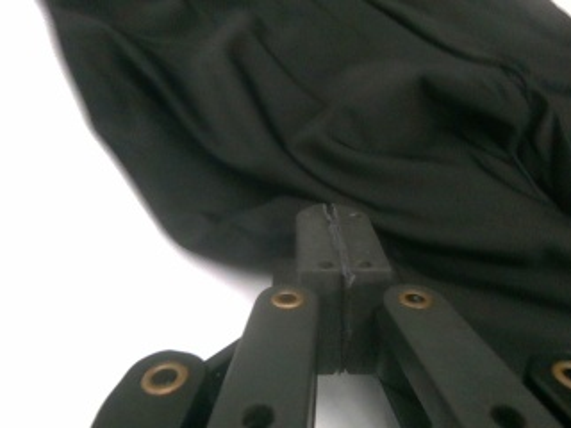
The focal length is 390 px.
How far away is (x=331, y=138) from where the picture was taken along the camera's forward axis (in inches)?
6.22

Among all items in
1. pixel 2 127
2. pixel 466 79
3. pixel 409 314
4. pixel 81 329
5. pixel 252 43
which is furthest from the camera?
pixel 252 43

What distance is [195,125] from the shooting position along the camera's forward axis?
15.0 cm

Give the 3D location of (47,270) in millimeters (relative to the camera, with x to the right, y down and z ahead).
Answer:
(-75, 18, 122)

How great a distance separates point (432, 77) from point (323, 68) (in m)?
0.06

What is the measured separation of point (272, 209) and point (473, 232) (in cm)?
7.9

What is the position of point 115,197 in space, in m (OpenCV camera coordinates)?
(-0.061, -0.006, 0.139)

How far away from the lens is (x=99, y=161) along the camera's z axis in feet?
0.47

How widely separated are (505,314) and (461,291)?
1.7 centimetres

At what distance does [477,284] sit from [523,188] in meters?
0.06

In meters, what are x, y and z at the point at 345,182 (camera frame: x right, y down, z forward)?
(0.023, -0.012, 0.148)

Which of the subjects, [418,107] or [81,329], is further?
[418,107]

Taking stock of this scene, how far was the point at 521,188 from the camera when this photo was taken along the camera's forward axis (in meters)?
0.17

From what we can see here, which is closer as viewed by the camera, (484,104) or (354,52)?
(484,104)

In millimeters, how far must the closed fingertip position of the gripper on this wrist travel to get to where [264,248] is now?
19

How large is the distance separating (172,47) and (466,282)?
0.16 m

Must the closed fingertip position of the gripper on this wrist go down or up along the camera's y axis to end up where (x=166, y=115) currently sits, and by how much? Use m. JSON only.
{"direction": "up", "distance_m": 0.046}

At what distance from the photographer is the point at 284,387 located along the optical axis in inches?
2.07

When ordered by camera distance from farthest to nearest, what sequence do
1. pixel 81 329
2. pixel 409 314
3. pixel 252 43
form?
pixel 252 43 → pixel 81 329 → pixel 409 314

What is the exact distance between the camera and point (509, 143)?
17.1cm

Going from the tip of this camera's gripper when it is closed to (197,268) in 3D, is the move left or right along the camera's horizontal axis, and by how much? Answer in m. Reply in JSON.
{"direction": "left", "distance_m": 0.040}

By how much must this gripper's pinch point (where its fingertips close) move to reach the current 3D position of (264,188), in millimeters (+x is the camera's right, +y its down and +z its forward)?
(-19, -17, 30)

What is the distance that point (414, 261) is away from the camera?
0.14m

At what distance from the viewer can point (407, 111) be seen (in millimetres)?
162

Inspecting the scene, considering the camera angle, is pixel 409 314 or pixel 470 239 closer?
pixel 409 314

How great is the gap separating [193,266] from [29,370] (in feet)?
0.17

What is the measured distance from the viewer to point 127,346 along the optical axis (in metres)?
0.12
